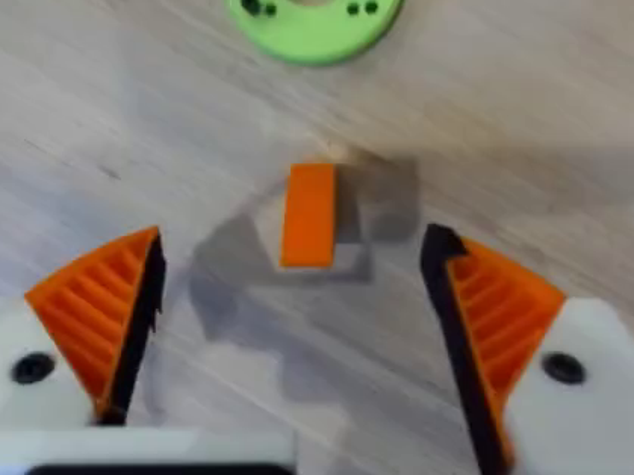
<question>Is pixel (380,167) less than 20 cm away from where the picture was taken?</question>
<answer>No.</answer>
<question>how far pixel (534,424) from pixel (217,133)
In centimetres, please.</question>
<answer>The actual distance between pixel (534,424) and pixel (217,133) is close to 21.0 cm.</answer>
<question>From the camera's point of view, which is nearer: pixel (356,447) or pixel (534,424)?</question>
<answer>Looking at pixel (356,447) and pixel (534,424), what sits nearer the lens is pixel (534,424).</answer>
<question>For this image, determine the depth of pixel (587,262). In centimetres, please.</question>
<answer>From the viewpoint of this photo, pixel (587,262) is 29.0 cm away.</answer>
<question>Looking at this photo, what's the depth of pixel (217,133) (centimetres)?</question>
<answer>The scene depth at pixel (217,133) is 29.0 cm.</answer>
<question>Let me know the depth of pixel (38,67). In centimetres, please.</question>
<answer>The distance from the camera to pixel (38,67) is 29.0 cm.</answer>
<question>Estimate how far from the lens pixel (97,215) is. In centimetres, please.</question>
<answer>From the lens, pixel (97,215) is about 29.8 cm away.</answer>
